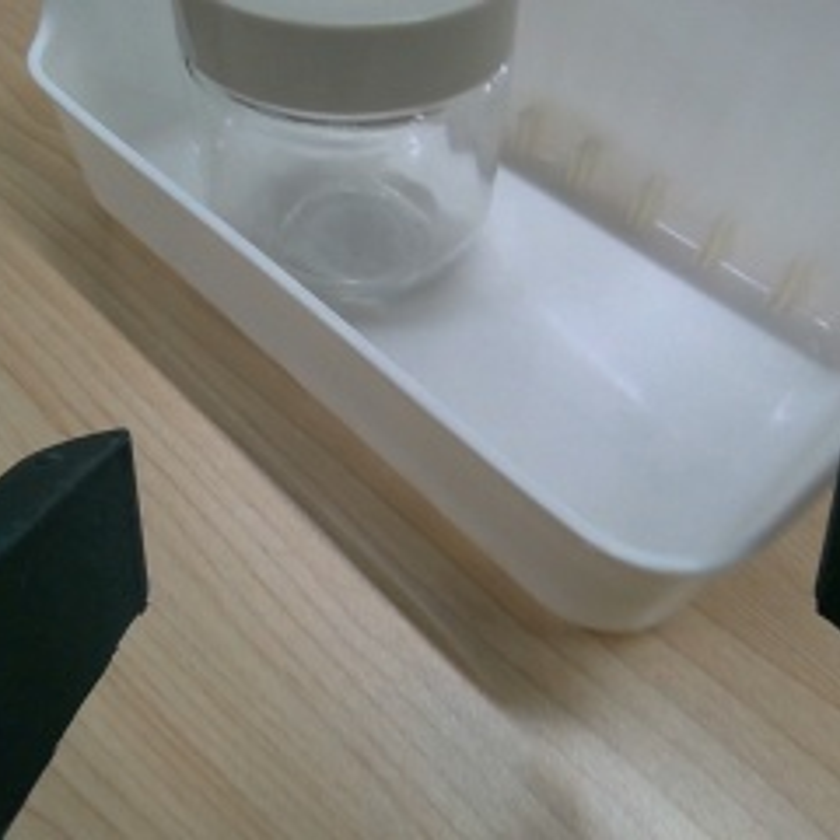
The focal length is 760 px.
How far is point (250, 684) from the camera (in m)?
0.161
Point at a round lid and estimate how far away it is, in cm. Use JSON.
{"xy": [313, 57], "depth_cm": 14.8}
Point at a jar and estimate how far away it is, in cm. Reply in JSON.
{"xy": [348, 85], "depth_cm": 15.2}
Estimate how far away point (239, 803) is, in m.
0.147
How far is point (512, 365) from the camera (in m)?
0.213
